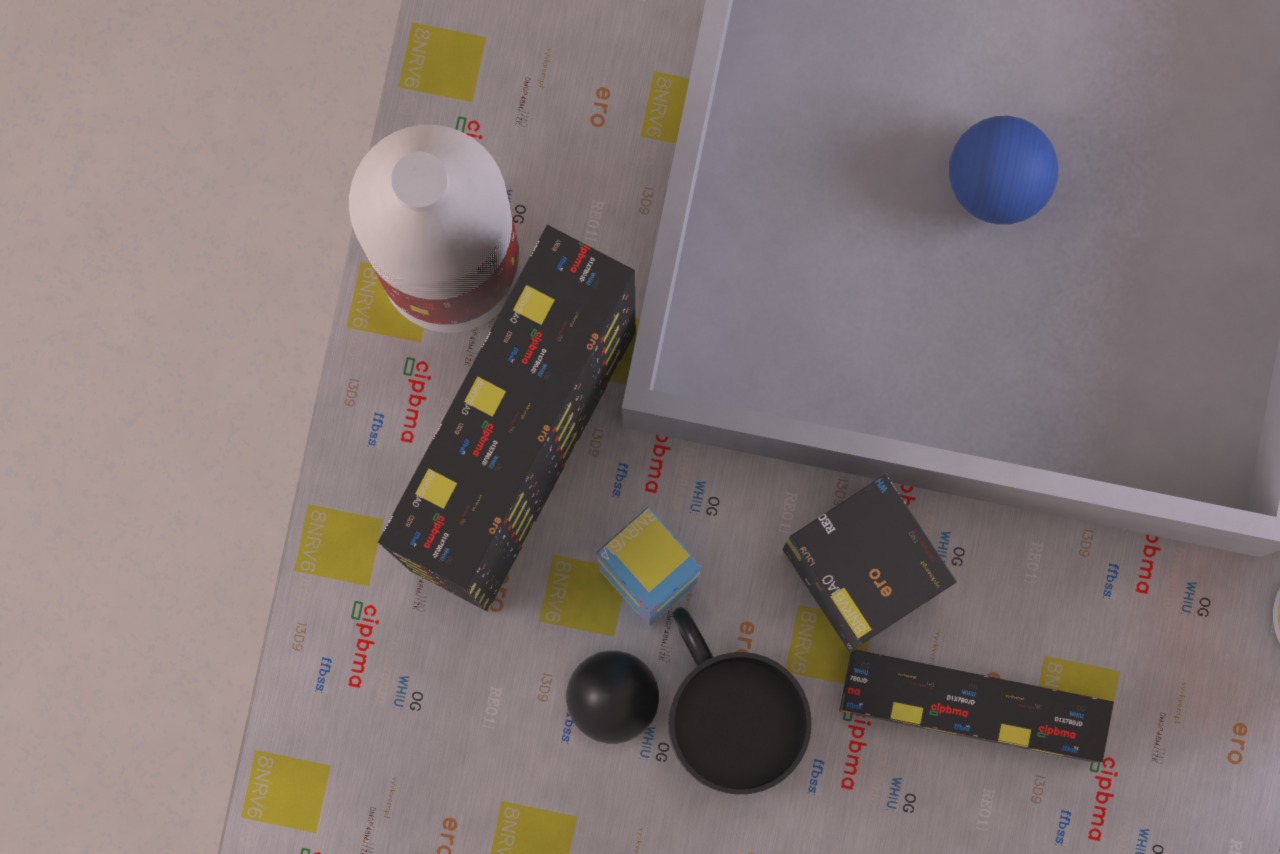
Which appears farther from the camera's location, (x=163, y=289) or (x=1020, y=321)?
(x=163, y=289)

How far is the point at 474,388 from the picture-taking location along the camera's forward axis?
1.941m

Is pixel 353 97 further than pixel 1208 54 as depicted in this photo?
Yes

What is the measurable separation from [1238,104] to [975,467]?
0.318m

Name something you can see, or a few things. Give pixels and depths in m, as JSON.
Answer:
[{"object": "ball", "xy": [1003, 170], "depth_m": 2.162}]

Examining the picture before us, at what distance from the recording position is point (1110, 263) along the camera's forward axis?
87.52 inches

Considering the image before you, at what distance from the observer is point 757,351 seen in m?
2.218

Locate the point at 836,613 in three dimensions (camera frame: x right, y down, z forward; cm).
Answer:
(11.6, 11.0, 211.2)

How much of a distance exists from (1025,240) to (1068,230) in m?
0.027

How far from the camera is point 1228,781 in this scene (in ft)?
7.201

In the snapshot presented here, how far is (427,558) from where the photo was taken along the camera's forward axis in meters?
1.933

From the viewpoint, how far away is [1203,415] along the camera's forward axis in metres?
2.214

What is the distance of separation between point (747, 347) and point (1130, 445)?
0.799ft

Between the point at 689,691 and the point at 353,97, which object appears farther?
the point at 353,97

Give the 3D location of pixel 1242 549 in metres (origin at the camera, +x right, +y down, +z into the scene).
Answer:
(0.366, 0.074, 2.182)

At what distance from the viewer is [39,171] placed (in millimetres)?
2940

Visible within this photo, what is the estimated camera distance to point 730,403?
7.266 feet

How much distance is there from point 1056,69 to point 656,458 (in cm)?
34.8
